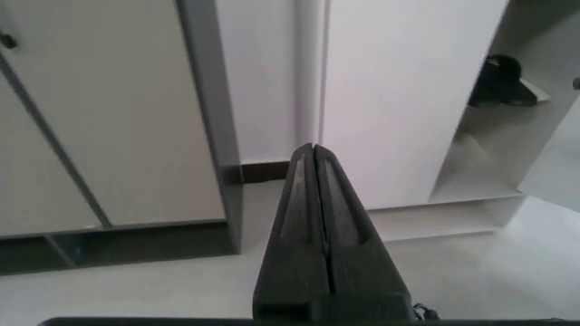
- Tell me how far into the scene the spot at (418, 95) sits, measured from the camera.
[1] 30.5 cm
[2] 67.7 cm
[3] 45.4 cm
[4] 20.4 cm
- [3] 45.4 cm
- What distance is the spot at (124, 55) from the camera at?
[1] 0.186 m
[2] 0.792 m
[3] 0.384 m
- [3] 0.384 m
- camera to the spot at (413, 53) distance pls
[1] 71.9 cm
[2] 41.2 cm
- [2] 41.2 cm
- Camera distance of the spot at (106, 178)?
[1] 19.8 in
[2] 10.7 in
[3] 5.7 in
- [1] 19.8 in
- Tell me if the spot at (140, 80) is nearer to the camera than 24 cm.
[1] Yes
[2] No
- [2] No
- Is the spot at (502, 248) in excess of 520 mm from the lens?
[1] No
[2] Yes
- [2] Yes
